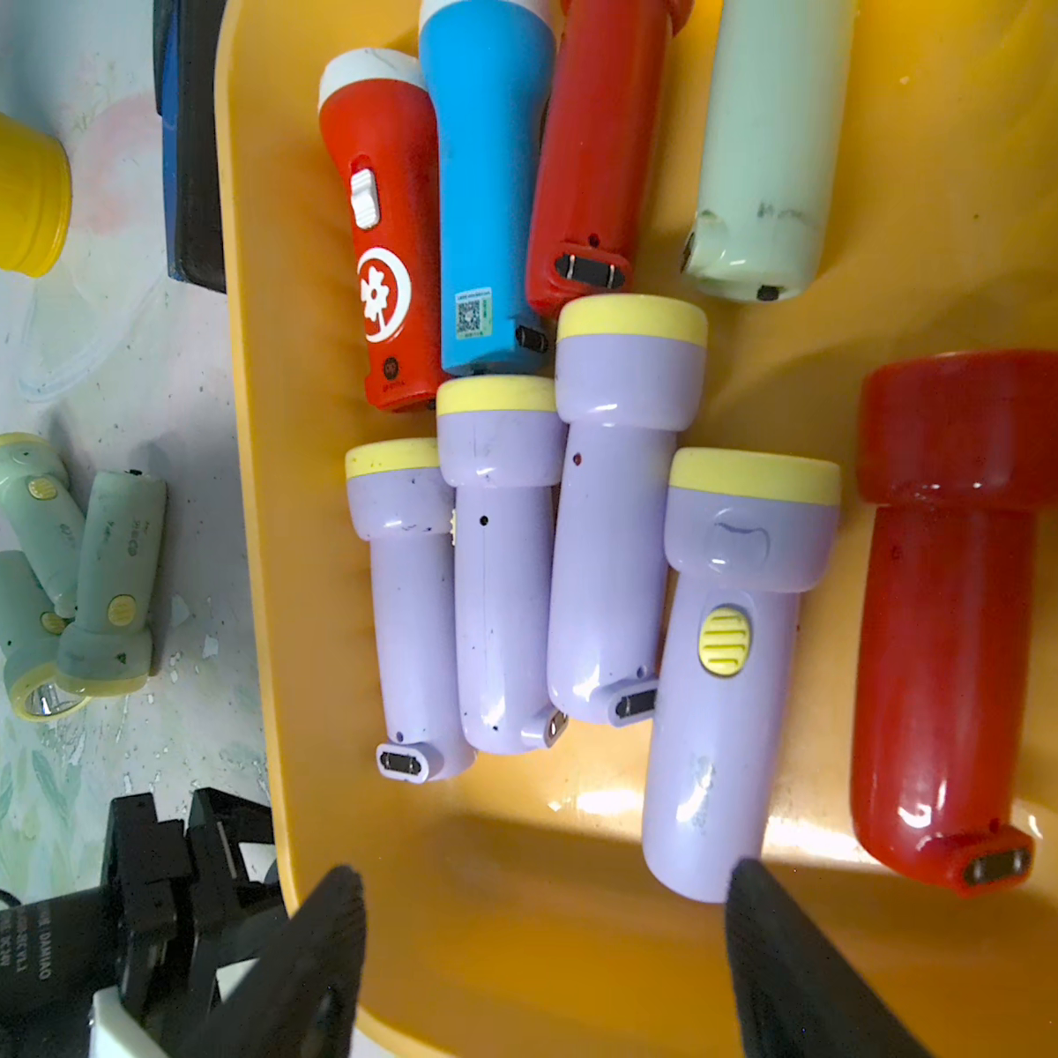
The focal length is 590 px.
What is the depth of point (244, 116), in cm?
22.0
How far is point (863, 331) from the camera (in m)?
0.18
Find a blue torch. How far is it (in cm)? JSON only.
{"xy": [488, 182], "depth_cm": 20.9}
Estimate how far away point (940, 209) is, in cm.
17.1
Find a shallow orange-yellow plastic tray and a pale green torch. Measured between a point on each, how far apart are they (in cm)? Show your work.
Shallow orange-yellow plastic tray: at (1047, 182), depth: about 15.3 cm
Pale green torch: at (765, 138), depth: about 15.7 cm
Gap across the image: about 7.2 cm
Depth gap = 15.7 - 15.3 = 0.4 cm
Straight-line distance = sqrt(gap across the image^2 + depth gap^2) = sqrt(7.2^2 + 0.4^2) = 7.2 cm
